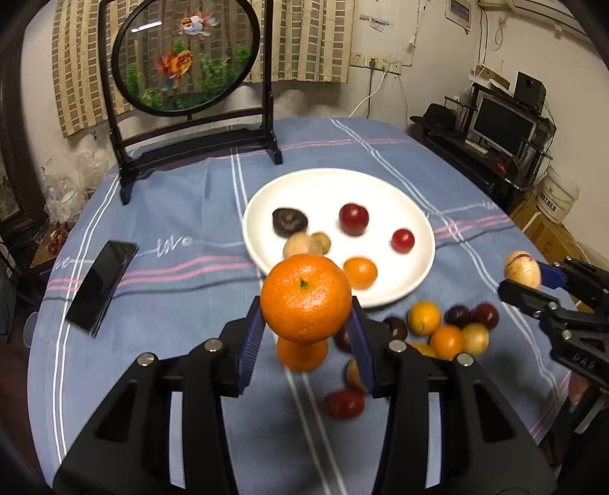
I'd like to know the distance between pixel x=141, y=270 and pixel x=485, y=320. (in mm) Somewhere around 433 mm.
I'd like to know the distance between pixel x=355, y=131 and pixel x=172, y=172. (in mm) Somewhere around 474 mm.
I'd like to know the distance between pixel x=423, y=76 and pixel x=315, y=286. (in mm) Somewhere around 1559 mm.
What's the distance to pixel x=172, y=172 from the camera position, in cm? It's about 42.9 cm away.
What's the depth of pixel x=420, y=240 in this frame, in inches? I'd say 11.7 in.
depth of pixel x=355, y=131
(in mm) Roughly 581 mm.
